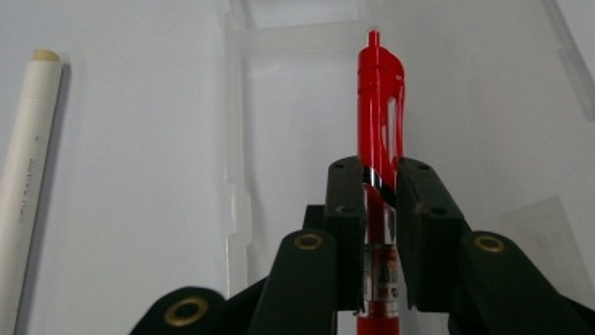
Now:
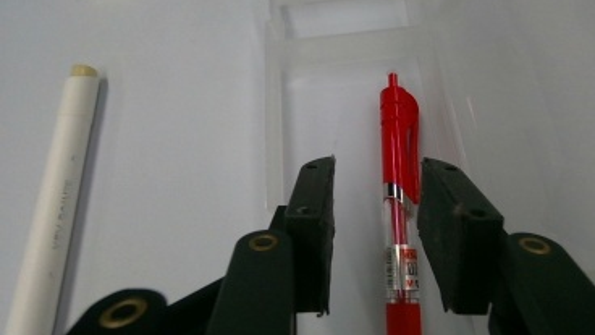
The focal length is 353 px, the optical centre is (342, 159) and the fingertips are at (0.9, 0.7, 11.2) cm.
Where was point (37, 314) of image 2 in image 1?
[5, 282]
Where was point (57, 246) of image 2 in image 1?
[23, 221]
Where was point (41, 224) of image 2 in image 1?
[6, 199]
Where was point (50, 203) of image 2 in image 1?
[14, 180]
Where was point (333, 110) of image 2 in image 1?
[290, 97]
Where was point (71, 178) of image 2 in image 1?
[36, 157]
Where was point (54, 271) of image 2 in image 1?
[20, 243]
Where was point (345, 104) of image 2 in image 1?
[301, 91]
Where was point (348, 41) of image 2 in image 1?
[304, 33]
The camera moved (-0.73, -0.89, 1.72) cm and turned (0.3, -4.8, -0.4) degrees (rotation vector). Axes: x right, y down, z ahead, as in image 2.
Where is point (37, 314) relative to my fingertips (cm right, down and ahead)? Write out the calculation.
Match in image 1: (5, 282)
Lens distortion: small
Without the rotation = (5, 282) rotated by (-0.3, 4.8, 0.4) degrees = (56, 273)
Disparity in y = 273 − 314 = -41 px
Pixels from centre = 273 − 159 = 114 px
Depth = (focal length × move down − pixels from centre × move ahead) ÷ disparity = (353 × (-0.89) − 114 × 1.72) ÷ (-41) = (-314.17 − 196.08) ÷ (-41) = -510.25 ÷ (-41) = 12.4 cm
Right of the camera = (x − centre x) × depth ÷ focal length = (37 − 342) × 12.4 ÷ 353 = -10.7 cm
Down from the camera = (y − centre y) × depth ÷ focal length = (314 − 159) × 12.4 ÷ 353 = 5.4 cm
Offset = (right, down, depth) − fingertips = (-10.7, 5.4, 12.4) − (0.9, 0.7, 11.2) = (-11.6, 4.7, 1.2) cm
If I closed now, would that point be between the fingertips? no
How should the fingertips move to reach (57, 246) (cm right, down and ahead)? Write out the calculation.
Match in image 1: (23, 221)
Lens distortion: small
Without the rotation = (23, 221) rotated by (-0.3, 4.8, 0.4) degrees = (72, 217)
Disparity in y = 217 − 246 = -29 px
Pixels from centre = 217 − 159 = 58 px
Depth = (focal length × move down − pixels from centre × move ahead) ÷ disparity = (353 × (-0.89) − 58 × 1.72) ÷ (-29) = (-314.17 − 99.76) ÷ (-29) = -413.93 ÷ (-29) = 14.3 cm
Right of the camera ≈ -11.7 cm
Down from the camera ≈ 3.6 cm
Offset = (right, down, depth) − fingertips = (-11.7, 3.6, 14.3) − (0.9, 0.7, 11.2) = (-12.6, 2.9, 3.1) cm
If I closed now, would that point be between the fingertips? no
